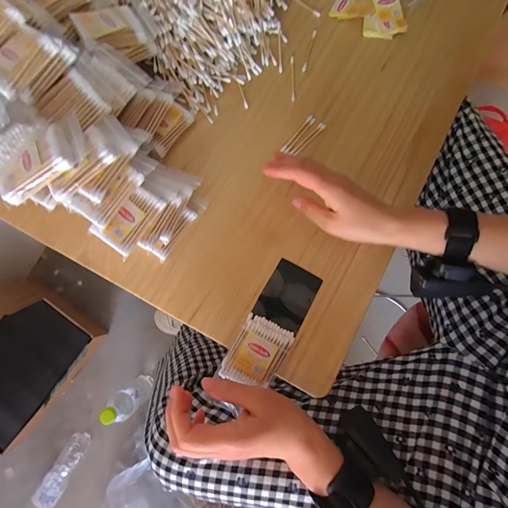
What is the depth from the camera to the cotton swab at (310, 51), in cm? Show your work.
Edge pixels: (315, 29), (303, 73)
Actual span across the view ~ 6.7 cm
Span in pixels = sqrt((315 - 303)**2 + (73 - 29)**2) = 46 px
Focal length ~ 280 px
Distance = focal length * actual span / span in pixels = 280 * 6.7 / 46 = 40.8 cm
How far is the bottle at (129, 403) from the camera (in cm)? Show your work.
Edge pixels: (102, 424), (151, 376)
Actual span across the view ~ 17.0 cm
Span in pixels = sqrt((151 - 102)**2 + (424 - 376)**2) = 69 px
Distance = focal length * actual span / span in pixels = 280 * 17.0 / 69 = 69.0 cm
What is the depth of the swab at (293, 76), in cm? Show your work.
Edge pixels: (292, 55), (293, 102)
Actual span across the view ~ 6.9 cm
Span in pixels = sqrt((293 - 292)**2 + (102 - 55)**2) = 47 px
Distance = focal length * actual span / span in pixels = 280 * 6.9 / 47 = 41.1 cm
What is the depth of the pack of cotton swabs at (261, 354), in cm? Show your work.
Edge pixels: (273, 322), (239, 383)
Actual span across the view ~ 8.4 cm
Span in pixels = sqrt((273 - 239)**2 + (383 - 322)**2) = 70 px
Distance = focal length * actual span / span in pixels = 280 * 8.4 / 70 = 33.6 cm
